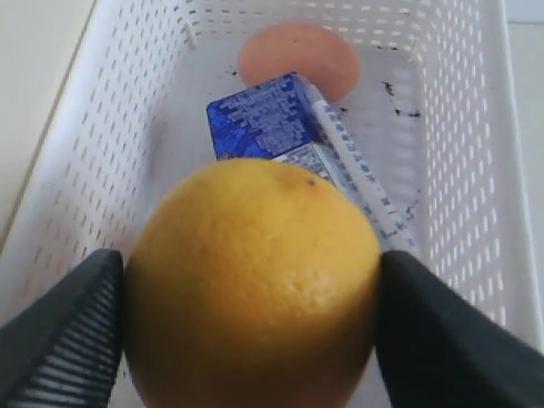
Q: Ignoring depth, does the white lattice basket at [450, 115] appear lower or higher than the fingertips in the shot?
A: higher
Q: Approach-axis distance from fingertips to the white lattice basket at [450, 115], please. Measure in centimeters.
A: 10.9 cm
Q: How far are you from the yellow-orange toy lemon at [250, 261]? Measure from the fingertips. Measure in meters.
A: 0.029 m
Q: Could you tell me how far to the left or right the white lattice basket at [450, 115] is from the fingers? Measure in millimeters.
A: right 81 mm
